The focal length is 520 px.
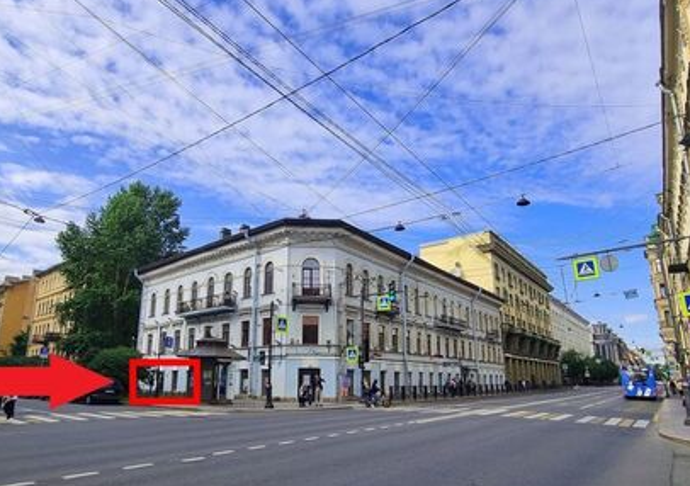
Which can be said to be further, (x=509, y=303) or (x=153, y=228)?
(x=509, y=303)

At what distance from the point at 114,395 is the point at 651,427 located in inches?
1194

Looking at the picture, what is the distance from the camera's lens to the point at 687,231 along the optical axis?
37.2m

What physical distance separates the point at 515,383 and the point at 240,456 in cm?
6513

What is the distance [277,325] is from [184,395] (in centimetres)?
1112

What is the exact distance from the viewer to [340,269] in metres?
38.0

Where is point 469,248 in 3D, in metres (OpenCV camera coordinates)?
(15.10, 0.70, 64.73)

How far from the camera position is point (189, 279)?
44.6 metres

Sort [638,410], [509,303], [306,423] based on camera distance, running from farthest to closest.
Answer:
[509,303] > [638,410] > [306,423]

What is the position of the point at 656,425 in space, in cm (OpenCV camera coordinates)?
(1199, 705, 2094)

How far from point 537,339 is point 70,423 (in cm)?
7393

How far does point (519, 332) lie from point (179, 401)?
48.8 m

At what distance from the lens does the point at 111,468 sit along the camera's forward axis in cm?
895

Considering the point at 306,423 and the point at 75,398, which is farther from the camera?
the point at 75,398

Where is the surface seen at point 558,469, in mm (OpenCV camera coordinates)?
(3901, 4178, 9902)

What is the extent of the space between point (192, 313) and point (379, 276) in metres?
15.5

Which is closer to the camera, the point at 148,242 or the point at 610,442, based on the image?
the point at 610,442

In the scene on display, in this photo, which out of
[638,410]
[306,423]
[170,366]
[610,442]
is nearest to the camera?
[610,442]

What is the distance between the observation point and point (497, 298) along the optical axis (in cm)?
6398

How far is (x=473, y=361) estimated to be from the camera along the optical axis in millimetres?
57089

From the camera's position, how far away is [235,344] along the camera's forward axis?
1544 inches

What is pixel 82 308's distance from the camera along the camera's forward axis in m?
45.1

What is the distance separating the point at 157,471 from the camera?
873cm
